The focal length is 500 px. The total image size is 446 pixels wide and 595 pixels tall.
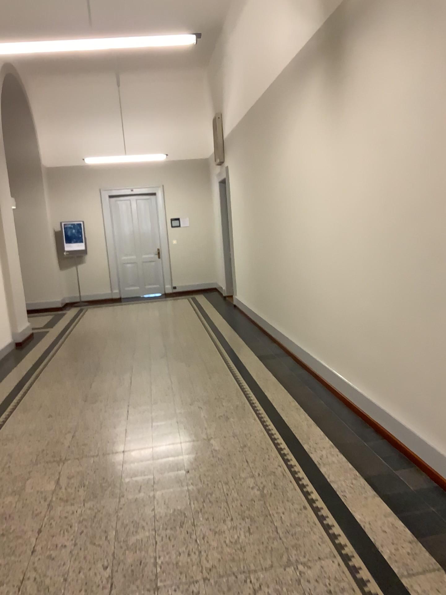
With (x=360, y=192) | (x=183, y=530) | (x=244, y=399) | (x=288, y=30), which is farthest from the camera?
(x=288, y=30)

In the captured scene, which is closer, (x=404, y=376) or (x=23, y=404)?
(x=404, y=376)

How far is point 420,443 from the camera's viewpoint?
2.93 metres

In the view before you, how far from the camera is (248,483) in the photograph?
292 cm

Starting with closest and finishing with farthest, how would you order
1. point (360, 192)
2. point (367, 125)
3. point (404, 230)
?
point (404, 230) → point (367, 125) → point (360, 192)

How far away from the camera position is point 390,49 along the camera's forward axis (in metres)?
2.89

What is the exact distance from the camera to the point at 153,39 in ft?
11.6

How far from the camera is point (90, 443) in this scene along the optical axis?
362 cm

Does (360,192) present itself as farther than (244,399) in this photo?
No

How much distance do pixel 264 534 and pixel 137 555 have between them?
620 millimetres

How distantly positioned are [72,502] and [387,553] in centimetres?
172

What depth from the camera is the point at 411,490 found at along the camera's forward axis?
2.70 m

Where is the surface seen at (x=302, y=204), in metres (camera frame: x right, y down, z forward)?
(0.77, -0.83, 4.79)

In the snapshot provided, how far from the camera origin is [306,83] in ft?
14.3

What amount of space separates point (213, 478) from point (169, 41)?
3.02 m

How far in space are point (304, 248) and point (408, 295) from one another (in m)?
1.97

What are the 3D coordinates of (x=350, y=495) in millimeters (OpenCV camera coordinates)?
(704, 1115, 2717)

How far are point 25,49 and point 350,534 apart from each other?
3.57 meters

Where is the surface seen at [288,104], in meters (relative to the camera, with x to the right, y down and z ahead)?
(0.65, -1.84, 4.90)

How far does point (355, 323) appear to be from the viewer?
3.77 m

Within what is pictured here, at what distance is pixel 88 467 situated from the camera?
3268 mm

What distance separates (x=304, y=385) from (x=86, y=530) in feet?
8.28

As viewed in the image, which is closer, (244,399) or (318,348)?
(244,399)
